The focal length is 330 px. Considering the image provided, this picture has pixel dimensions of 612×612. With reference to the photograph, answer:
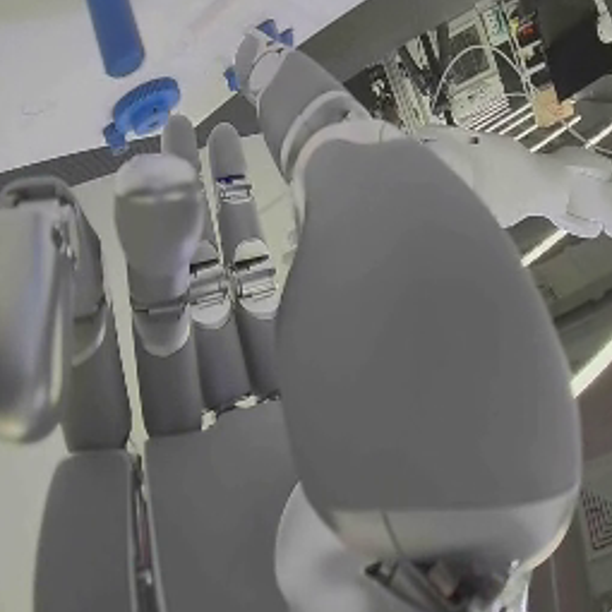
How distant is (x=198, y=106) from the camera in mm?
324

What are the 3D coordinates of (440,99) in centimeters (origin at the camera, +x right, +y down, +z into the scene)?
(33.1, -38.6, 66.6)

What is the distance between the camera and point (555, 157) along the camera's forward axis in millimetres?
391

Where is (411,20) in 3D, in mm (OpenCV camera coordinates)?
(177, -364, 415)

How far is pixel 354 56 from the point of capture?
1.576 ft

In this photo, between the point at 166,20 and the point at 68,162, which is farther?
the point at 68,162

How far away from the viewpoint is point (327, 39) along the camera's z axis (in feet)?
1.12

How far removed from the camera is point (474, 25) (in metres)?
1.95

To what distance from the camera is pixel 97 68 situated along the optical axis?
15.3 centimetres

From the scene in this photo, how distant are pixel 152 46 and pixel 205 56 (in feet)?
0.20

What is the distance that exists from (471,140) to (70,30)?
44.5 cm

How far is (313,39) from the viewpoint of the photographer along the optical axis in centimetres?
31.7

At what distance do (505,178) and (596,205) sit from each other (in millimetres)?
196

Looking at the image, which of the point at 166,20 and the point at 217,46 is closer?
the point at 166,20

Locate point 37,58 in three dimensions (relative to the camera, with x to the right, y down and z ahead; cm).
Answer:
(-14.1, -9.1, 10.9)

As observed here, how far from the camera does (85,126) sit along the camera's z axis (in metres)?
0.21

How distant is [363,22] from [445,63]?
1.457 feet

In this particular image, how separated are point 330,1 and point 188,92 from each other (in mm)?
155

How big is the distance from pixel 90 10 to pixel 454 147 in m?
0.42

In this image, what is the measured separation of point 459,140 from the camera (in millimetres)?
380

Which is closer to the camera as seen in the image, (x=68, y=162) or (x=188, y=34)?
(x=188, y=34)
